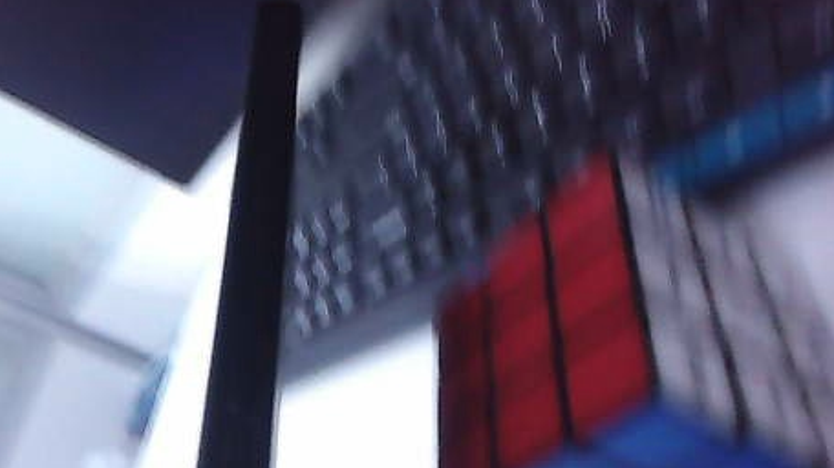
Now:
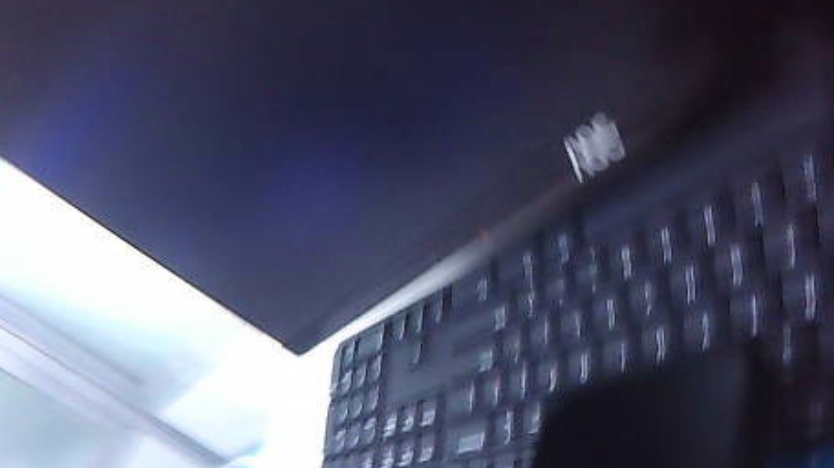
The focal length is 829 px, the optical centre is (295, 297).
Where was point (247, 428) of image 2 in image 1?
[167, 312]
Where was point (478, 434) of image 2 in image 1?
[397, 220]
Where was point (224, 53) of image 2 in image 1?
out of view
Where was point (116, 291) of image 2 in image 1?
out of view
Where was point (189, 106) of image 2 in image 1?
out of view
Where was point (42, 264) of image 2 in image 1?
out of view
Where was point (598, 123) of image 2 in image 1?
out of view
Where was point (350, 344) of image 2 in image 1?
hidden
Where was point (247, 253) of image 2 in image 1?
[95, 55]
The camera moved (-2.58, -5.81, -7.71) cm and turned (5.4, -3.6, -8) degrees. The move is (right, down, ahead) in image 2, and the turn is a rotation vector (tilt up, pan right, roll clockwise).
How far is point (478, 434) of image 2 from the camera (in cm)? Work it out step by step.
Same point in image 1: (397, 220)
Lens distortion: small
Corrected for the turn = (397, 220) rotated by (-5.4, 3.6, 8) degrees = (454, 316)
Shift in y = 316 - 434 = -118 px
Pixels from centre = 316 - 297 = 19 px
Depth = (focal length * move down - pixels from centre * move ahead) / shift = (829 * (-5.81) - 19 * (-7.71)) / (-118) = (-4816.49 - (-146.49)) / (-118) = -4670 / (-118) = 39.6 cm
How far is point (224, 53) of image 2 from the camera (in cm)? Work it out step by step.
Same point in image 1: out of view, so can't triangulate
Depth ~ 35.4 cm
